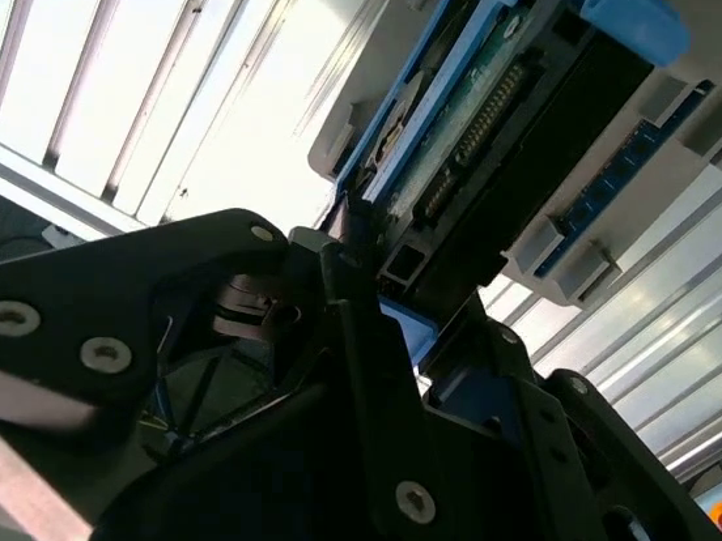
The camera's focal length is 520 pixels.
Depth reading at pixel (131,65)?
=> 30 cm from the camera.
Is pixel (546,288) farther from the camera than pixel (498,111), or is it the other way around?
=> Pixel (546,288) is the farther one.
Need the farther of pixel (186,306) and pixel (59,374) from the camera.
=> Farther: pixel (186,306)
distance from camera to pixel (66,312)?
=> Its depth is about 7 cm.
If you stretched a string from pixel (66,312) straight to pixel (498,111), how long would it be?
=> Approximately 9 cm.
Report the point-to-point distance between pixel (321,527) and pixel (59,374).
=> approx 4 cm
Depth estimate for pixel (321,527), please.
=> It's roughly 7 cm from the lens.
